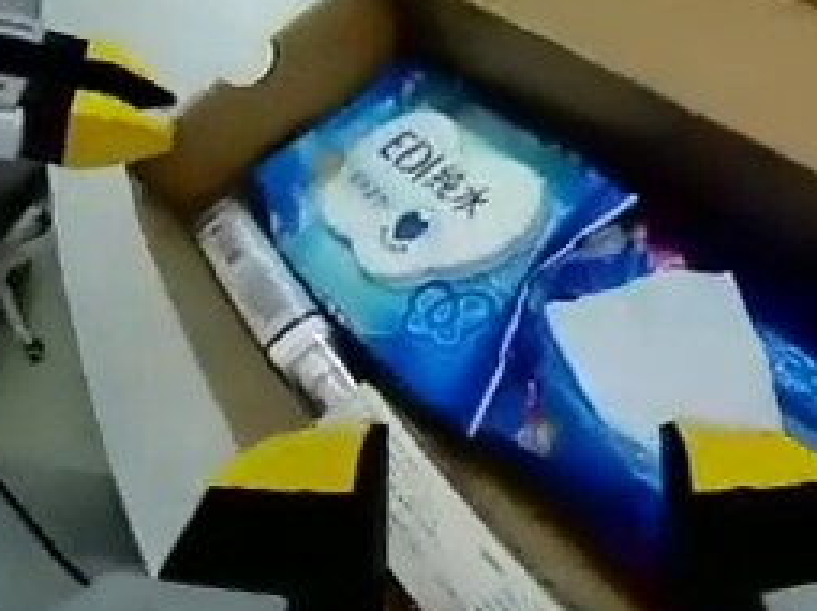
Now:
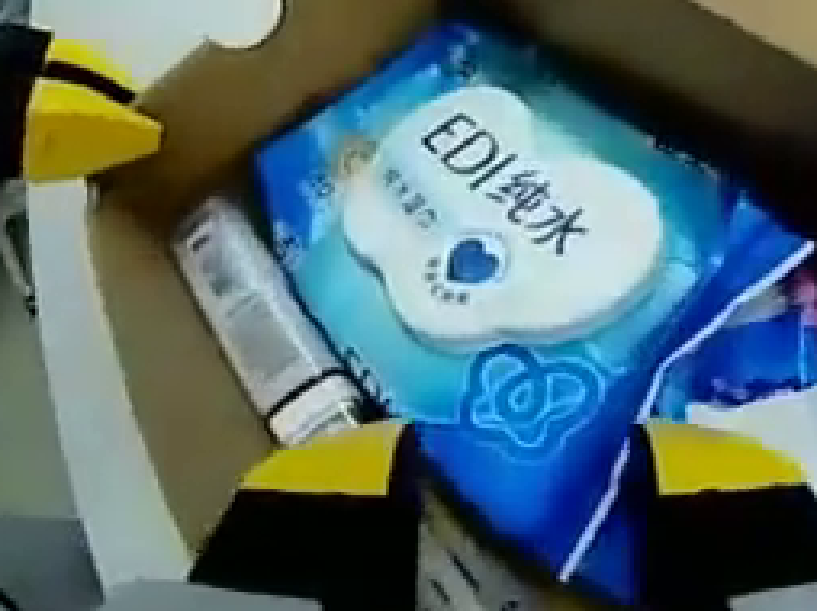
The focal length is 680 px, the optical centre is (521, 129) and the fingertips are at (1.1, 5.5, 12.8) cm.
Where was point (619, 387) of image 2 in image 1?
[511, 302]
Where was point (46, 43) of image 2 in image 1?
[85, 47]
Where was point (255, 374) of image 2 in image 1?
[257, 318]
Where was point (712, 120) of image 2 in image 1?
[585, 125]
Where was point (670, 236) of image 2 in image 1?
[547, 200]
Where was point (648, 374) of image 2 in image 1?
[524, 286]
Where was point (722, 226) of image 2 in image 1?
[578, 189]
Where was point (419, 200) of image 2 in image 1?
[376, 190]
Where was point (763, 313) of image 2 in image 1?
[612, 247]
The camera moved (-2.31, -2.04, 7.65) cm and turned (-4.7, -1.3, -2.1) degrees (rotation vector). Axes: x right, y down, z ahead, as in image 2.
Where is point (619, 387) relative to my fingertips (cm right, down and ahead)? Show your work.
Same point in image 1: (511, 302)
Lens distortion: small
Corrected for the turn = (511, 302) rotated by (4.7, 1.3, 2.1) degrees = (521, 243)
Parallax in y = 243 - 387 = -144 px
Pixels from centre = 243 - 129 = 114 px
Depth = (focal length * move down - pixels from centre * move ahead) / parallax = (680 * (-2.04) - 114 * 7.65) / (-144) = (-1387.2 - 872.1) / (-144) = -2259.3 / (-144) = 15.7 cm
Right of the camera ~ 2.4 cm
Down from the camera ~ 6.4 cm
Offset = (right, down, depth) - fingertips = (2.4, 6.4, 15.7) - (1.1, 5.5, 12.8) = (1.3, 0.9, 2.9) cm
Would the fingertips close on that exact spot? no
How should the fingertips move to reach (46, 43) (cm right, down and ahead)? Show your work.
Same point in image 1: (85, 47)
Lens distortion: too large to triangulate
Depth ~ 18.5 cm
Right of the camera ~ -15.8 cm
Down from the camera ~ -2.9 cm
Offset = (right, down, depth) - fingertips = (-15.8, -2.9, 18.5) - (1.1, 5.5, 12.8) = (-16.9, -8.4, 5.7) cm
Would the fingertips close on that exact spot? no
